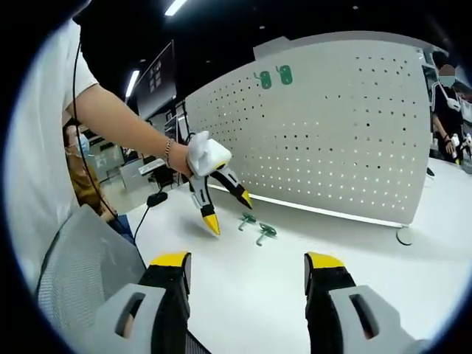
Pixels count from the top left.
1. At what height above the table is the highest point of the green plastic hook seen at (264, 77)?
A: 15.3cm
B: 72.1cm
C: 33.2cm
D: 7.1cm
C: 33.2cm
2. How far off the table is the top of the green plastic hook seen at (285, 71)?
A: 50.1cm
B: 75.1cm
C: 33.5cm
C: 33.5cm
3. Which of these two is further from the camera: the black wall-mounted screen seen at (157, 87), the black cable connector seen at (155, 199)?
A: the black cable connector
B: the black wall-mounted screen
B: the black wall-mounted screen
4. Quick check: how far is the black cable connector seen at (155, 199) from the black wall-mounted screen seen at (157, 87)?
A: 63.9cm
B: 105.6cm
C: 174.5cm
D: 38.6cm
A: 63.9cm
